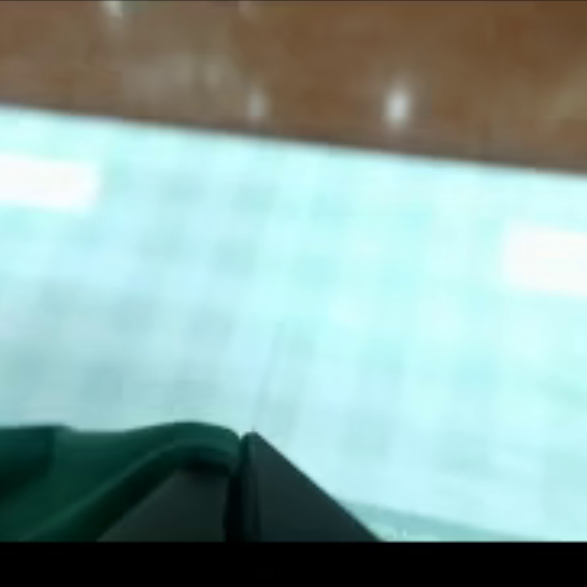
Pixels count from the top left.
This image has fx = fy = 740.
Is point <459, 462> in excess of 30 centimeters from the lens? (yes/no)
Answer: yes
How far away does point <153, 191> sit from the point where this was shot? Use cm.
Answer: roughly 77.3 centimeters
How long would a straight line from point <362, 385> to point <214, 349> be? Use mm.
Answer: roughly 137 millimeters
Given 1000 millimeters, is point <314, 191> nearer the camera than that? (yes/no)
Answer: yes
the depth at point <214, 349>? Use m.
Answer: roughly 0.669 meters
